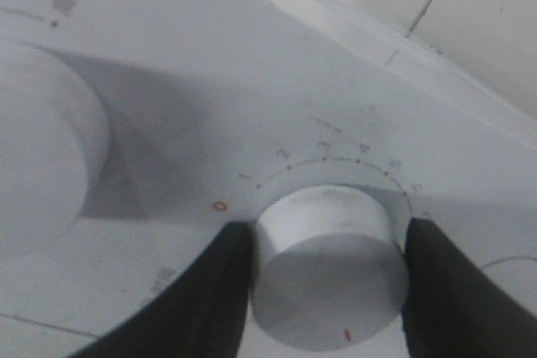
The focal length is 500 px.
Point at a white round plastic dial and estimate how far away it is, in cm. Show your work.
Position in the image: (331, 276)
Edge pixels: (329, 185), (329, 350)
Size in the image = 350 − 185 = 165 px
Real size ≈ 3.8 cm
Distance from the camera = focal length × real size ÷ size in the image = 500 × 3.8 ÷ 165 = 11.5 cm
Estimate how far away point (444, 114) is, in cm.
11.6
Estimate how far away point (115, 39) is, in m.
0.095
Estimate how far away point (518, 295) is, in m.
0.145
